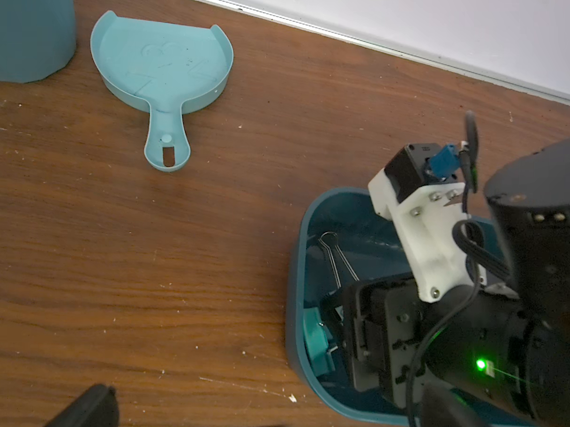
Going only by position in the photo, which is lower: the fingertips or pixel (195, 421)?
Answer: Pixel (195, 421) is lower in the photo.
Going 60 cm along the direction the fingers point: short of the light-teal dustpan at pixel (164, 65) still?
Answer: no
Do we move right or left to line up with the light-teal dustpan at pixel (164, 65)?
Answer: From what I can see, left.
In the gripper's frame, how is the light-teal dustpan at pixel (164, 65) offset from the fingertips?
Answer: Shift 10.5 cm to the left, 6.2 cm up and 30.2 cm forward.
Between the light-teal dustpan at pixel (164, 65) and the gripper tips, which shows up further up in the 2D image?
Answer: The light-teal dustpan at pixel (164, 65) is further up in the 2D image.
